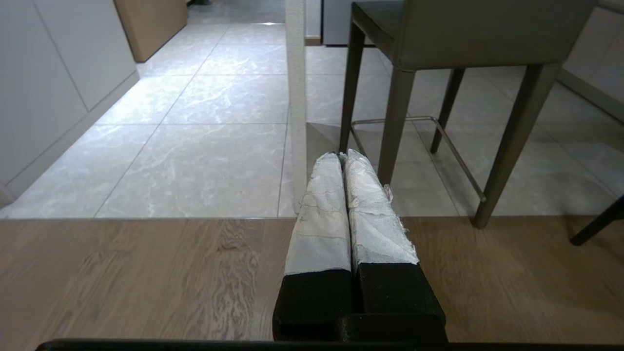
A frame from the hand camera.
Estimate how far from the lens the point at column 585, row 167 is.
Roughly 128.9 centimeters
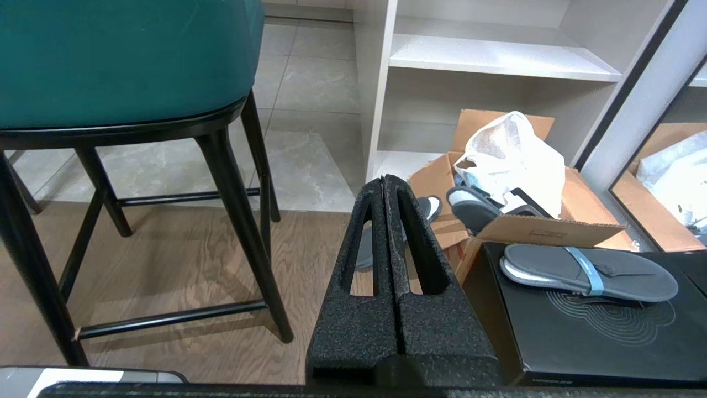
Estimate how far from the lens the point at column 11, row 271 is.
Roughly 85.5 centimeters
